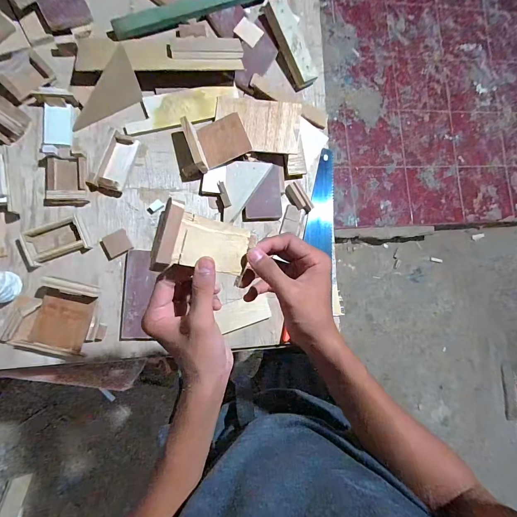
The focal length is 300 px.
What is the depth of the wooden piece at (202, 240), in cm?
28.8
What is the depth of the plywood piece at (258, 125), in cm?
72.1
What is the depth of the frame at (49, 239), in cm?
62.5
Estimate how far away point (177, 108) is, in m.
0.709
